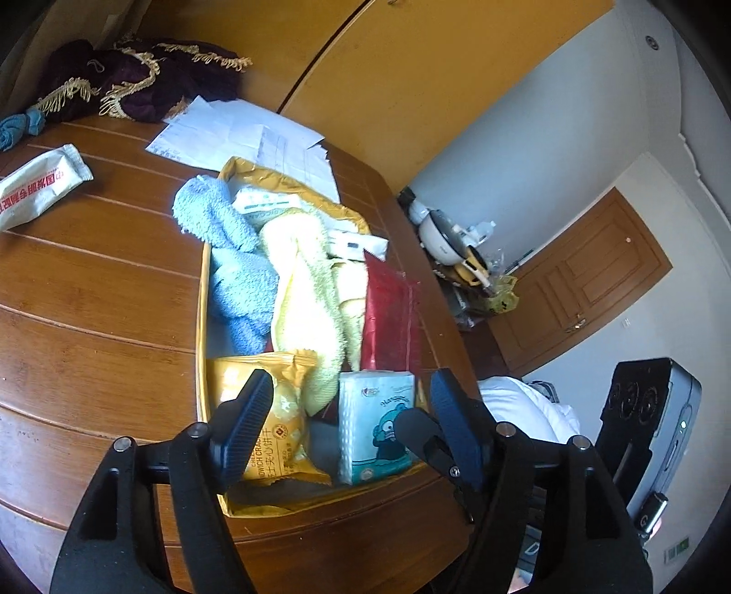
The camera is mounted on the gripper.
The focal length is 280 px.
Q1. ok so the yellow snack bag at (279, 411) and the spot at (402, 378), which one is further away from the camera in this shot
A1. spot at (402, 378)

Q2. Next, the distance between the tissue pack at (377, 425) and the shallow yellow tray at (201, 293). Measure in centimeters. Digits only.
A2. 13.4

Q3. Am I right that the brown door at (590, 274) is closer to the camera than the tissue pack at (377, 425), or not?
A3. no

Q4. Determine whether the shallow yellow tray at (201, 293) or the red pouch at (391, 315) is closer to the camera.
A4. shallow yellow tray

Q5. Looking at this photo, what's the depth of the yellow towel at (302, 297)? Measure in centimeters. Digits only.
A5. 17.4

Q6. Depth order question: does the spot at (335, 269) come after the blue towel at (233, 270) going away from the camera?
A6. yes

